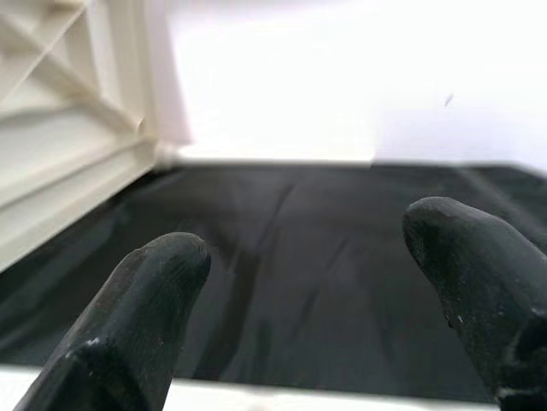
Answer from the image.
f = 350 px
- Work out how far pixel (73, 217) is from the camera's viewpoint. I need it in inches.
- Pixel (73, 217) sits about 15.0 inches away.
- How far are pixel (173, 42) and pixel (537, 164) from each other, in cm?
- roughly 65.2 centimeters
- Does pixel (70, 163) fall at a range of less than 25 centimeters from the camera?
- No.
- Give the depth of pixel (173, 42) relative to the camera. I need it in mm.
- About 595 millimeters.
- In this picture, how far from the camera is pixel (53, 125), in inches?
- Roughly 13.5 inches from the viewpoint.
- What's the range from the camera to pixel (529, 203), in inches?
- Its depth is about 16.8 inches.
